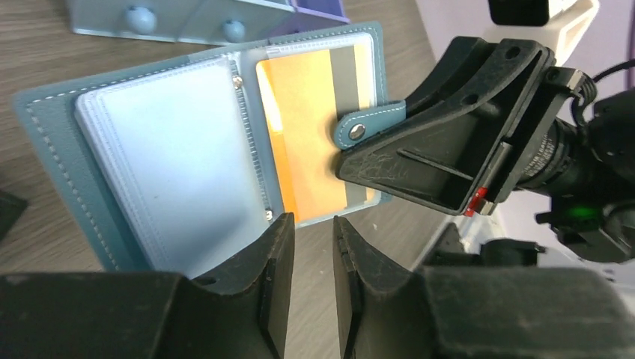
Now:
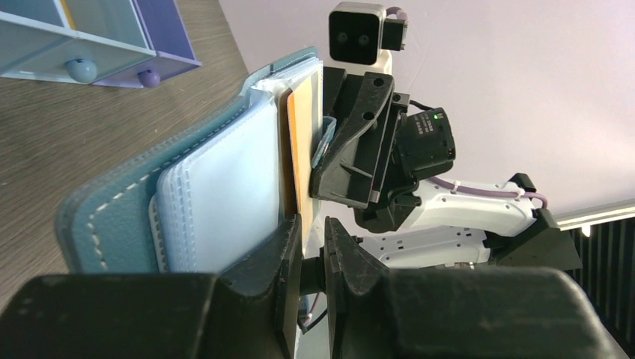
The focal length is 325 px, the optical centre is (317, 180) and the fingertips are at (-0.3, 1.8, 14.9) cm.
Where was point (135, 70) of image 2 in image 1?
[285, 31]
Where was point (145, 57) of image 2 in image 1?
[285, 14]
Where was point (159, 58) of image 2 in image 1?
[299, 15]
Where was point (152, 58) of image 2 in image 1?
[292, 15]
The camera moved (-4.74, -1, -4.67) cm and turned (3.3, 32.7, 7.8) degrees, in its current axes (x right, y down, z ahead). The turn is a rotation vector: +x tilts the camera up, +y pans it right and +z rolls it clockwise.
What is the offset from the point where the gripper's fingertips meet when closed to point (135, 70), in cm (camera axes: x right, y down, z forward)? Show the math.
In image 1: (285, 31)
Lens distortion: small
Without the rotation = (285, 31) rotated by (-3.3, -32.7, -7.8) degrees = (38, 37)
Shift in x = 38 − 135 = -97 px
Pixels from centre = 38 − 317 = -279 px
Depth = (focal length × move right − pixels from centre × move ahead) / shift = (325 × (-4.74) − (-279) × (-4.67)) / (-97) = (-1540.5 − 1302.93) / (-97) = -2843.43 / (-97) = 29.3 cm
Right of the camera ≈ -16.6 cm
Down from the camera ≈ -10.0 cm
Offset = (right, down, depth) − fingertips = (-16.6, -10.0, 29.3) − (-0.3, 1.8, 14.9) = (-16.3, -11.8, 14.4) cm
If I closed now, would that point be between the fingertips? no
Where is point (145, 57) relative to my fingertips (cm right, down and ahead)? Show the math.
In image 1: (285, 14)
Lens distortion: small
Without the rotation = (285, 14) rotated by (-3.3, -32.7, -7.8) degrees = (35, 16)
Shift in x = 35 − 145 = -110 px
Pixels from centre = 35 − 317 = -282 px
Depth = (focal length × move right − pixels from centre × move ahead) / shift = (325 × (-4.74) − (-282) × (-4.67)) / (-110) = (-1540.5 − 1316.94) / (-110) = -2857.44 / (-110) = 26.0 cm
Right of the camera ≈ -13.9 cm
Down from the camera ≈ -9.9 cm
Offset = (right, down, depth) − fingertips = (-13.9, -9.9, 26.0) − (-0.3, 1.8, 14.9) = (-13.6, -11.7, 11.1) cm
If I closed now, would that point be between the fingertips? no
